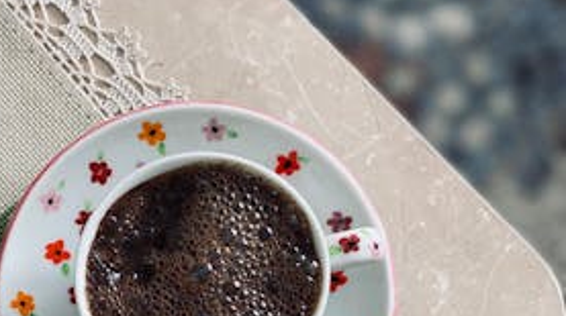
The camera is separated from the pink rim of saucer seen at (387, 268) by 64.6 centimeters.
